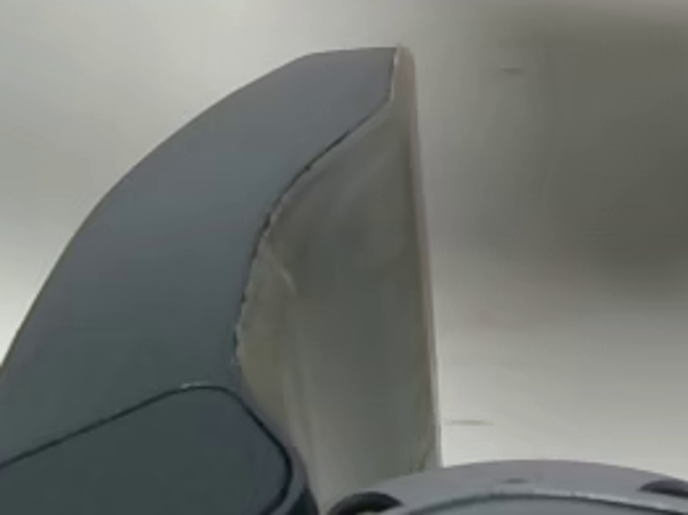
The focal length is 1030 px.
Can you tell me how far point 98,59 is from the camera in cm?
24.0

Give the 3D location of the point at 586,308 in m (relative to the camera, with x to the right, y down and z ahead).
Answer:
(0.069, 0.014, 0.290)

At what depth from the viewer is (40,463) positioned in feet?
0.245

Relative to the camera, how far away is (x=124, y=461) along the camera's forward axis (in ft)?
0.241

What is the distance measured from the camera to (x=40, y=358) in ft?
0.271

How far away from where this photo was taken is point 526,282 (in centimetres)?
28.3

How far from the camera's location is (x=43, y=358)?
0.082 m

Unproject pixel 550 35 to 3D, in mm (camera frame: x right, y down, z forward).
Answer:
(47, -50, 226)

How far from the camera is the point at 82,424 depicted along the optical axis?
7.7 centimetres

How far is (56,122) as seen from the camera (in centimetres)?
25.4

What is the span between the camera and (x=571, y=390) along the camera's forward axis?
31.6cm

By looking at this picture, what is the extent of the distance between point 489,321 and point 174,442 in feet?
0.748

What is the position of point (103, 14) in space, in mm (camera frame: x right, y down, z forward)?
(-54, -55, 230)
